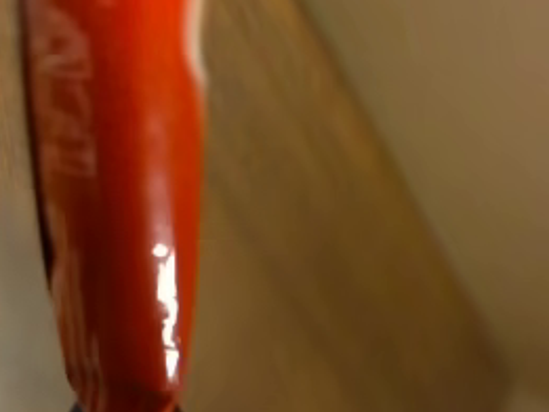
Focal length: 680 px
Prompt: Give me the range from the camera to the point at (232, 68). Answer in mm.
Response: 331 millimeters

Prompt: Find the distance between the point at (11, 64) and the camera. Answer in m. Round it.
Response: 0.23 meters

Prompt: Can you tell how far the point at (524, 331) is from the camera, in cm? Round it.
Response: 61 centimeters

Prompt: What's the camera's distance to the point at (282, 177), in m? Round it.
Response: 0.38 meters

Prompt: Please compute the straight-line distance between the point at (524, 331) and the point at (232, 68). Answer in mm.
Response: 391 millimeters

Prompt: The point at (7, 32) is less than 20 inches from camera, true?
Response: Yes

